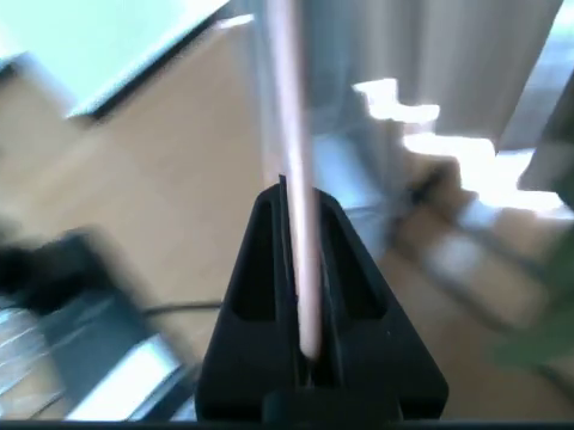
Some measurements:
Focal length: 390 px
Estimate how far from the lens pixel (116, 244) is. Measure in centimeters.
143.0
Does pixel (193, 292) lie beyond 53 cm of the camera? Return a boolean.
True
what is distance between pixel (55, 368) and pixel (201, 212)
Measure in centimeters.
92.0
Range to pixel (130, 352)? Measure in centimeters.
43.7
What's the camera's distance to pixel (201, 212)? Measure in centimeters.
135.9
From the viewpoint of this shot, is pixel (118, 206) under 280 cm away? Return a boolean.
True
